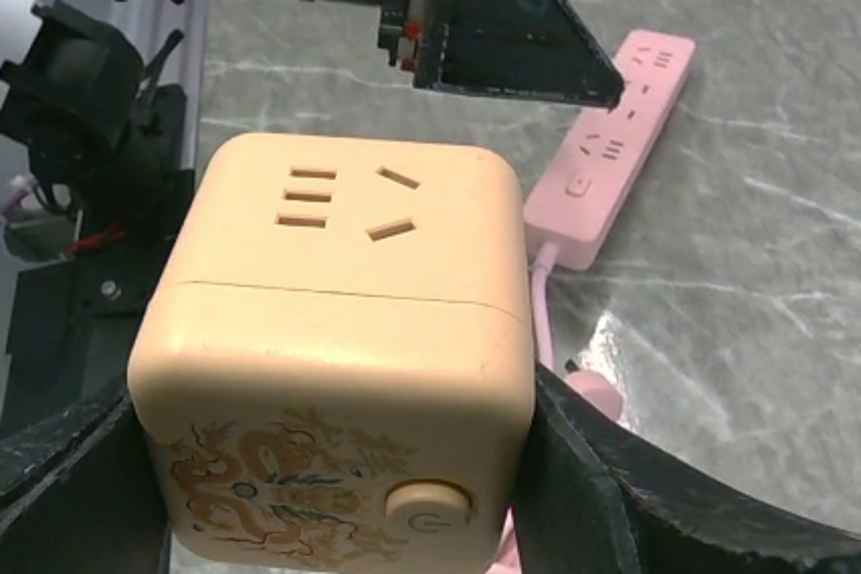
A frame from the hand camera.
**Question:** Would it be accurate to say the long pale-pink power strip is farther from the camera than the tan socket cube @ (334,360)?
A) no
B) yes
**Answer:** B

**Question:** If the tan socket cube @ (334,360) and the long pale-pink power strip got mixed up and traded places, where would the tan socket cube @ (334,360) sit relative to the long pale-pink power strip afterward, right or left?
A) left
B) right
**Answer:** B

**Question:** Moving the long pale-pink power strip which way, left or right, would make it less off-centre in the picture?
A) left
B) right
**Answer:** A

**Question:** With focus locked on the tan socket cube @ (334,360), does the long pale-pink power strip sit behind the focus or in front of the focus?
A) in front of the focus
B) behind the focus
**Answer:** B

